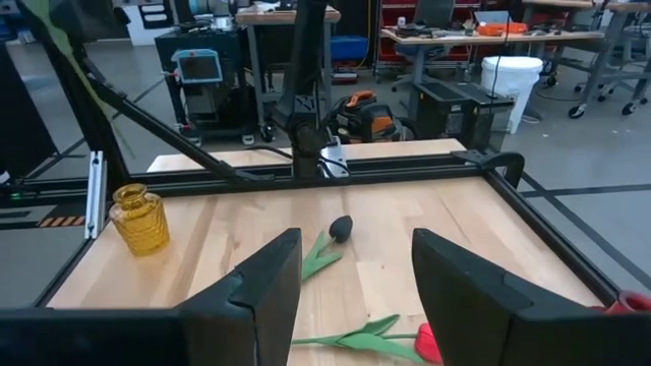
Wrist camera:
Question: The red flower seen at (425, 347) or the yellow vase seen at (136, 212): which one is farther away from the camera?
Answer: The yellow vase

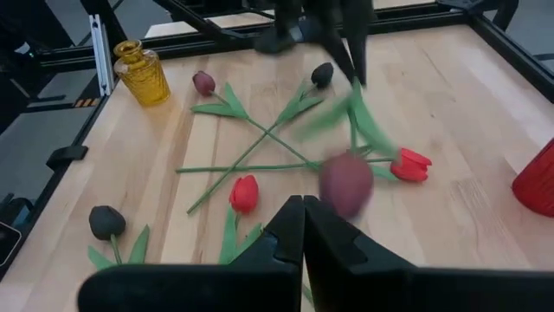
Question: The maroon tulip seen at (204, 83) or the stem seen at (112, 237): which one is farther away from the camera?
Answer: The maroon tulip

